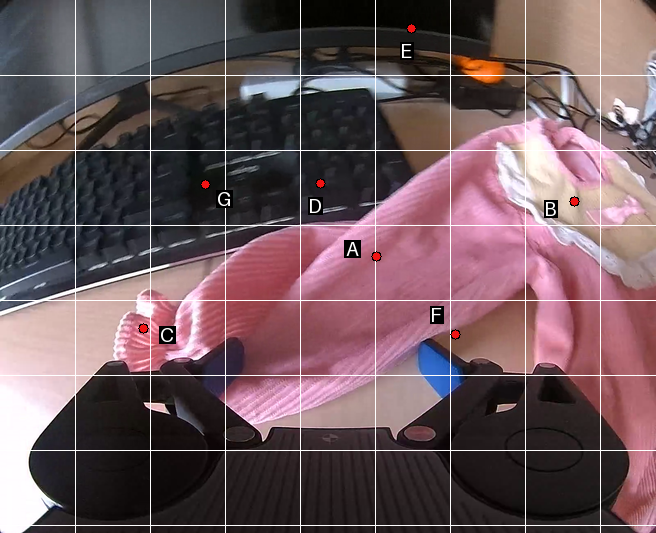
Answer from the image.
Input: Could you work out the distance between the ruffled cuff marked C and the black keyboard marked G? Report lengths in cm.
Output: Roughly 9.7 centimetres.
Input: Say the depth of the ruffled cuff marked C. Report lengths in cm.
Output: The ruffled cuff marked C sits about 13.6 centimetres away.
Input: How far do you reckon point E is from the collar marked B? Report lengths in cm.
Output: About 18.4 centimetres apart.
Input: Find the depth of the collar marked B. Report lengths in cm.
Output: Estimated at 16.5 centimetres.
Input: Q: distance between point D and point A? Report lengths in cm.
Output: About 6.0 centimetres apart.
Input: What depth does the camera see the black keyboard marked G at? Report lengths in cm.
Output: The camera is 18.0 centimetres from the black keyboard marked G.
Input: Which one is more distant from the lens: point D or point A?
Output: Point D is more distant.
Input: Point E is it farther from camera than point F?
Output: Yes.
